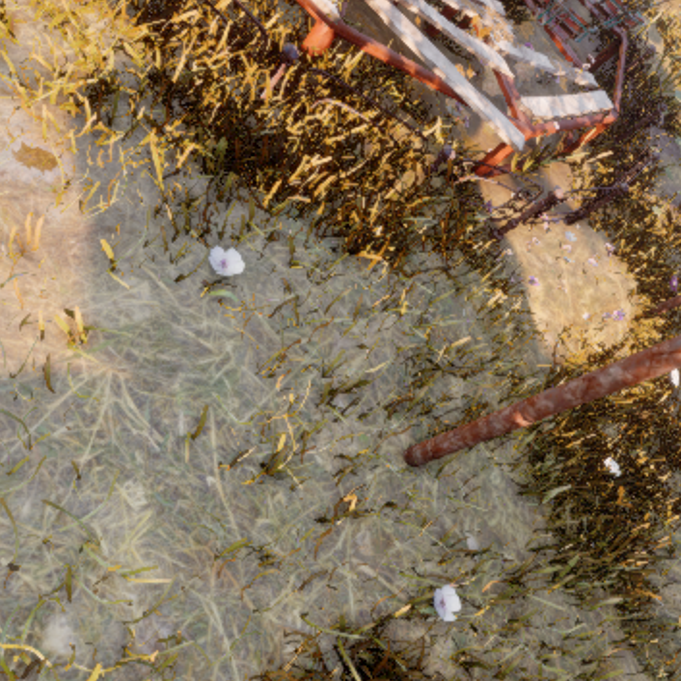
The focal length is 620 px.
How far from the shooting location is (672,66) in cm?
1724

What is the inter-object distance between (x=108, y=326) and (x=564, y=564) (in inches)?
168

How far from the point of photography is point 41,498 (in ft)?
10.8

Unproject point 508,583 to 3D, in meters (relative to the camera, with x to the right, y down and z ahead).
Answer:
(1.30, 1.90, 4.72)

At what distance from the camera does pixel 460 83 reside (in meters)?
7.62

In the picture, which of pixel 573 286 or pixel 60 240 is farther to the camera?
pixel 573 286

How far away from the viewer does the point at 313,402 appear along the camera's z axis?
4.57 meters

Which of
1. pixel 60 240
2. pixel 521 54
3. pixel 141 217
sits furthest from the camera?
pixel 521 54

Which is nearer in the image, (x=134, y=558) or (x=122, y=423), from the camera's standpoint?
(x=134, y=558)

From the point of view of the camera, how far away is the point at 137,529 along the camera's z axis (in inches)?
136

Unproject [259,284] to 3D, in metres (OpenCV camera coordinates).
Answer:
(-0.64, -0.42, 4.80)

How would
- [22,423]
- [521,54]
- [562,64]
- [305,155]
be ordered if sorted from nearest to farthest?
[22,423] → [305,155] → [521,54] → [562,64]

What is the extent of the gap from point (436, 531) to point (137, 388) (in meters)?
2.42

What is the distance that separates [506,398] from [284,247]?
2.57m

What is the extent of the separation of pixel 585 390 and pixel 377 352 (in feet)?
6.39

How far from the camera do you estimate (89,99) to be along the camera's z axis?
488 cm

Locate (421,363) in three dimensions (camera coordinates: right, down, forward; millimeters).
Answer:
(694, 221, 5388)

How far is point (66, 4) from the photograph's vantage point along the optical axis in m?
5.03

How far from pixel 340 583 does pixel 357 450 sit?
100 cm

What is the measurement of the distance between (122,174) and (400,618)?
3.78 meters

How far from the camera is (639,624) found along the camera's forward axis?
21.8 ft

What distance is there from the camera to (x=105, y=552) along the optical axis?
3.31m

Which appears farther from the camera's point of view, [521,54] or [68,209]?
[521,54]
